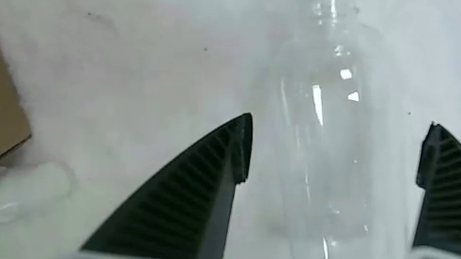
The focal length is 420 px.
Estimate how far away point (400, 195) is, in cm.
17.1
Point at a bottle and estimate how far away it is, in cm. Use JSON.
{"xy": [331, 96], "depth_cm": 16.2}
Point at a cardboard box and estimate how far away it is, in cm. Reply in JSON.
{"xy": [4, 129], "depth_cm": 15.8}
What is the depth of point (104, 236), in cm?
8.7
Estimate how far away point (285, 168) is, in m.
0.172
